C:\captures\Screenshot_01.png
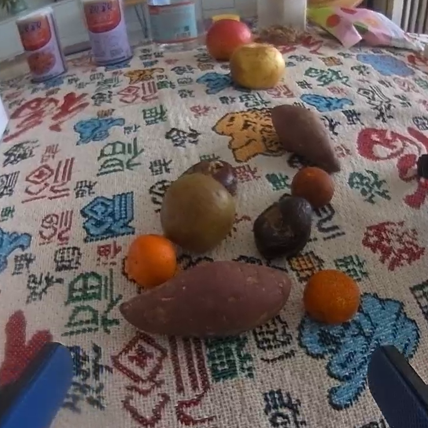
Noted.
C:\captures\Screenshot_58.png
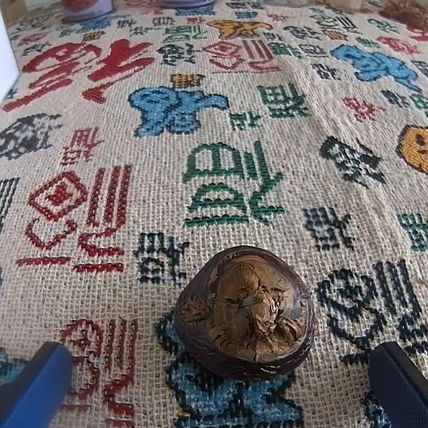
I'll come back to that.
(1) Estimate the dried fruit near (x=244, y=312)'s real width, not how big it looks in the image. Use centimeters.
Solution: 4.1 centimeters
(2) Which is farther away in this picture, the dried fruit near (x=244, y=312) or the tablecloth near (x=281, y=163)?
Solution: the tablecloth
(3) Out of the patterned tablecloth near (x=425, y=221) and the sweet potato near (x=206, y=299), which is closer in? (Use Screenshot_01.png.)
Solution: the sweet potato
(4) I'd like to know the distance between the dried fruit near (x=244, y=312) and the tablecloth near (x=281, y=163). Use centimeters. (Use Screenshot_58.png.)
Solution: 9.7 centimeters
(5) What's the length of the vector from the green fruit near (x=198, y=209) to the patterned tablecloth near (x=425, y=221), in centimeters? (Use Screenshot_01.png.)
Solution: 17.9 centimeters
